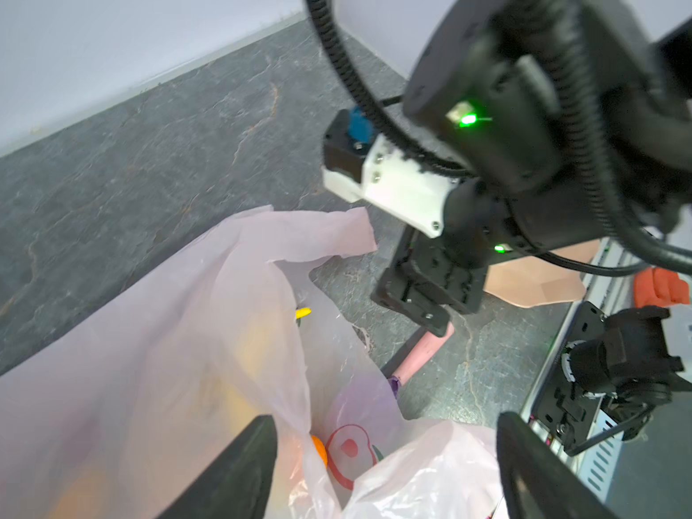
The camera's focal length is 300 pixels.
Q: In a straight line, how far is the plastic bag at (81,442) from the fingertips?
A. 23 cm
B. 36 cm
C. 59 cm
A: B. 36 cm
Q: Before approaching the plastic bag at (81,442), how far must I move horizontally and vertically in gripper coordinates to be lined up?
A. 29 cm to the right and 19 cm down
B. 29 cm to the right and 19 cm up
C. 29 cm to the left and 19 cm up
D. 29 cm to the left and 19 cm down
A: D. 29 cm to the left and 19 cm down
